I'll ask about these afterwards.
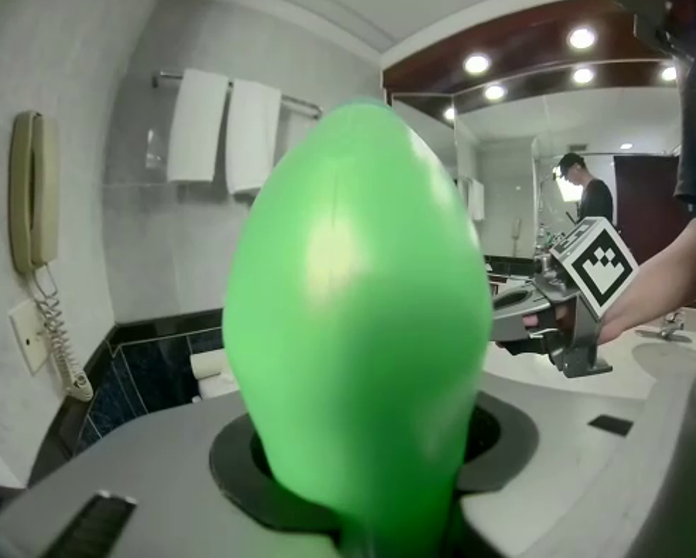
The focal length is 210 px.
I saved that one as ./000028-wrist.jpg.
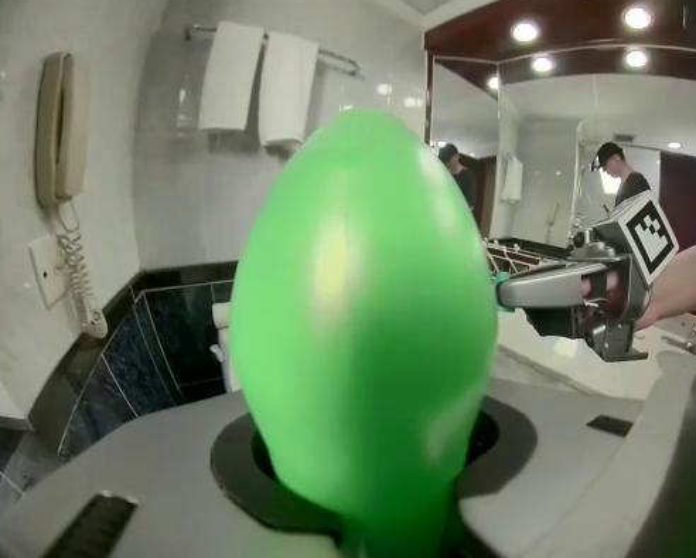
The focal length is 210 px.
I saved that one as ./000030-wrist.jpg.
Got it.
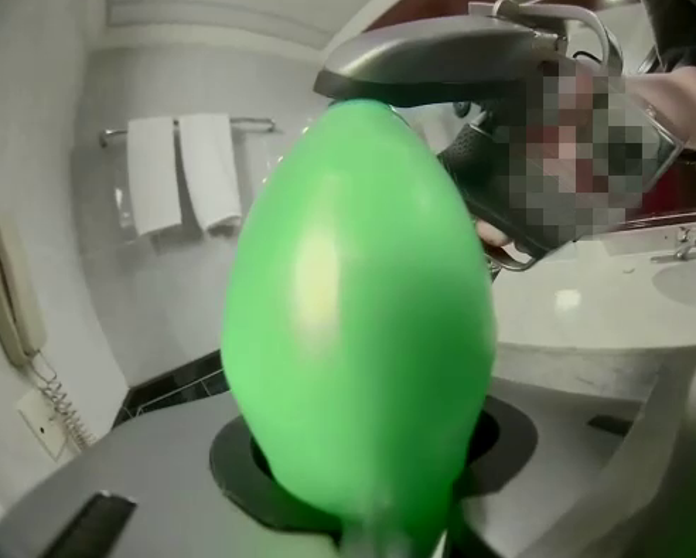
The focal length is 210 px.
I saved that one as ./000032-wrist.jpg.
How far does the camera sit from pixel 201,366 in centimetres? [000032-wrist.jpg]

61.5 cm

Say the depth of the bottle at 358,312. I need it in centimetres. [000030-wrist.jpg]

5.0 cm

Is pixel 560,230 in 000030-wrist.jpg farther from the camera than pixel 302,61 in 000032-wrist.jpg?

Yes

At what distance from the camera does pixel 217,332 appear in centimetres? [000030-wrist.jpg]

72.5 cm

